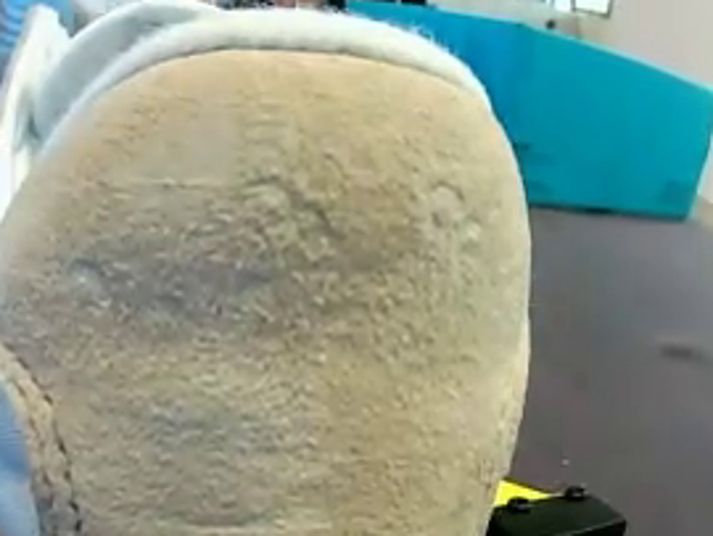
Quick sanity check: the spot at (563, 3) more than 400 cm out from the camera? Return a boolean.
True
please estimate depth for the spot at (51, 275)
5.5 cm, roughly.
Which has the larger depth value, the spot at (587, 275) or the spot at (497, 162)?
Farther: the spot at (587, 275)
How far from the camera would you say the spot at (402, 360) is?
Depth: 6.2 cm.
